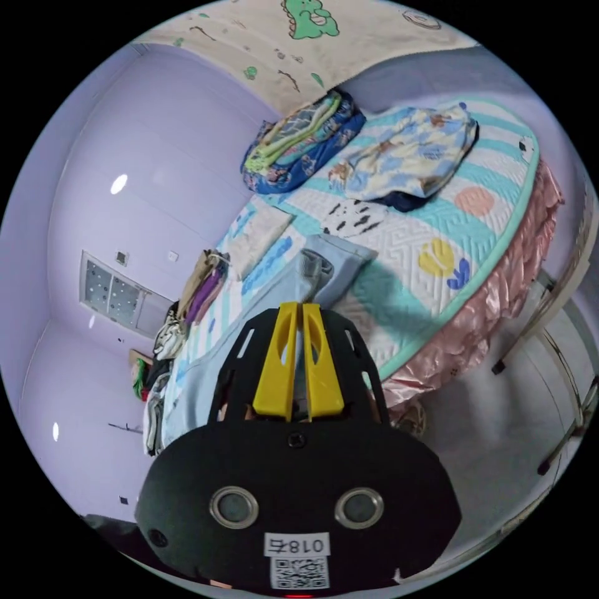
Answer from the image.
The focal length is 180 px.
> Which has the larger distance to the camera, pixel (140, 302) or pixel (321, 160)?
It's pixel (140, 302).
> Need the closer of pixel (185, 175) and pixel (248, 371) to the camera.
Going with pixel (248, 371).
> Which sits closer to the camera, pixel (188, 327) or pixel (455, 350), in this frame?
That's pixel (455, 350).
> What's the depth of pixel (452, 308) in this frame?
Pixel (452, 308) sits about 17.7 cm away.
> Can you estimate how far pixel (188, 327) is from pixel (455, 350)?
118.6 cm
